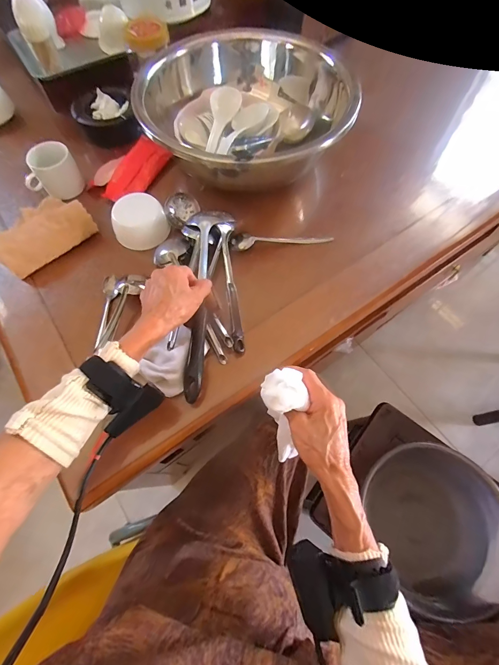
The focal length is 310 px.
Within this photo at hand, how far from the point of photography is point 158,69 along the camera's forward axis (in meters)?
0.541

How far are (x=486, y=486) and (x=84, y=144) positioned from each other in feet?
3.396

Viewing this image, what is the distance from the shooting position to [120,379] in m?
0.338

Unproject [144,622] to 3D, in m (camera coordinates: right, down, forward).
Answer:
(-0.090, 0.250, 0.271)

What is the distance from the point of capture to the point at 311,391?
1.101 feet

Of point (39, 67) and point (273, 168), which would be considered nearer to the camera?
point (273, 168)

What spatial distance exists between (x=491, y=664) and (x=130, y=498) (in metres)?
0.742

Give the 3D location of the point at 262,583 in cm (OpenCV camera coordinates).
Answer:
(1.5, 29.3, 36.8)

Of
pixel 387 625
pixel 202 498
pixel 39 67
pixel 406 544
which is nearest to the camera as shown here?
pixel 387 625

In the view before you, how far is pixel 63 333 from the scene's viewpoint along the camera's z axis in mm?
470

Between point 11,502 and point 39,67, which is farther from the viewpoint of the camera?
point 39,67

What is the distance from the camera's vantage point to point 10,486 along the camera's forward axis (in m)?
0.265

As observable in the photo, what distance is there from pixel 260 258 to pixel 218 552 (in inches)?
17.09

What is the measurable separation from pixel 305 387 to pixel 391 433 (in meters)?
0.382

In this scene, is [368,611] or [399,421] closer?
[368,611]

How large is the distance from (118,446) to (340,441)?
294mm

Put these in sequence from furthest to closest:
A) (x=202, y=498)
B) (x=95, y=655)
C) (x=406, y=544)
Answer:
(x=406, y=544)
(x=202, y=498)
(x=95, y=655)

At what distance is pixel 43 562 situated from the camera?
735 millimetres

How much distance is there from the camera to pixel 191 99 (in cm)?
59.7

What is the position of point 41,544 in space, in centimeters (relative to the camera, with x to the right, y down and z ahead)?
(-48.9, 50.0, 74.0)

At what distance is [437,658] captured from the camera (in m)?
0.380

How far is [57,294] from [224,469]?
1.235ft

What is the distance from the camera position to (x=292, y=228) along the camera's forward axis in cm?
69.9
